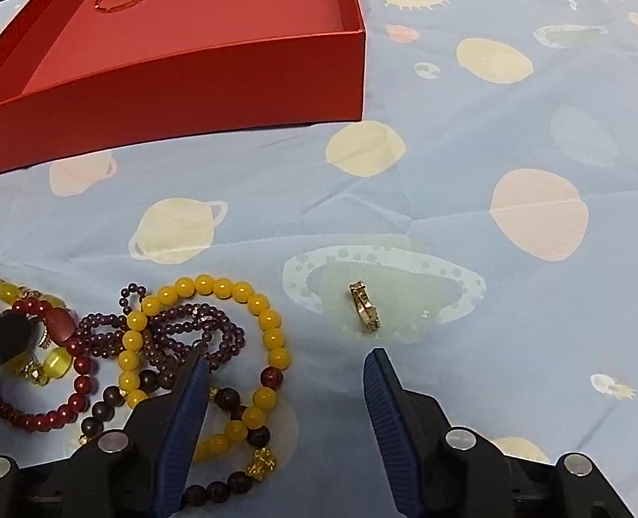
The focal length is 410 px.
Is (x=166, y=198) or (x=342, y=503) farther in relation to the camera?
(x=166, y=198)

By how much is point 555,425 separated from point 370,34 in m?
0.217

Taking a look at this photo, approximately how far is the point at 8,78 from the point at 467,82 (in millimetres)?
300

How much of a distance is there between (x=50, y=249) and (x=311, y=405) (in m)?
0.140

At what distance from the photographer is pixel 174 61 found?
14.2cm

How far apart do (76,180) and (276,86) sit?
0.371 ft

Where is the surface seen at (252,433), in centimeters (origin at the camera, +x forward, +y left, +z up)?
(12.3, 2.1, -5.6)

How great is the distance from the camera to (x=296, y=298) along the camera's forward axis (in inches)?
5.79

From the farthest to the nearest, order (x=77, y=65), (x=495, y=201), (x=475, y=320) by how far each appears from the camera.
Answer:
(x=77, y=65) → (x=495, y=201) → (x=475, y=320)

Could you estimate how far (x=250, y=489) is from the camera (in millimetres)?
116

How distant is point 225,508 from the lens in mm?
115

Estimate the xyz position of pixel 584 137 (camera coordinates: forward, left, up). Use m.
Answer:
(0.173, -0.138, 0.062)

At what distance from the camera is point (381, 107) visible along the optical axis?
0.608ft

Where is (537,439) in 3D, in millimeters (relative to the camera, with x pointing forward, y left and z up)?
(117, -77, -62)

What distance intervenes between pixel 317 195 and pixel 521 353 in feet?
0.329

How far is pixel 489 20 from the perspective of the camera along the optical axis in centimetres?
21.9

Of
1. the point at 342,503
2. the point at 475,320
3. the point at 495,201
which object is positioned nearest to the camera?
the point at 342,503

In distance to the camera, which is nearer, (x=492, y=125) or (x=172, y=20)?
(x=492, y=125)

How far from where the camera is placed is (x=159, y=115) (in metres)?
0.170

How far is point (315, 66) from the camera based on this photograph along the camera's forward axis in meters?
0.151

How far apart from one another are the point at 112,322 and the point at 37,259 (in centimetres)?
6.4

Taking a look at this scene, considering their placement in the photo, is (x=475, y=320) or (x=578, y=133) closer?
(x=475, y=320)

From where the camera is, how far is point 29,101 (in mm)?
147
